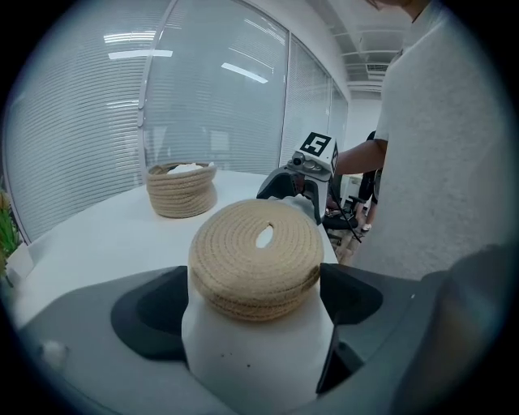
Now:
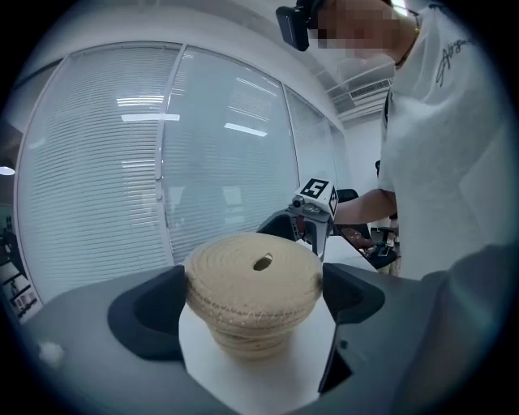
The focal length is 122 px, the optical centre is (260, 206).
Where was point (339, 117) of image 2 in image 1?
[348, 85]
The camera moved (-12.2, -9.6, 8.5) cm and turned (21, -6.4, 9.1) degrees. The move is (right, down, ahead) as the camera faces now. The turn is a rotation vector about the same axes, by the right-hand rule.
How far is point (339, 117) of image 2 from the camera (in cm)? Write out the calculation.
Same point in image 1: (348, 85)
Lens distortion: too large to triangulate
Depth ≈ 225.4 cm
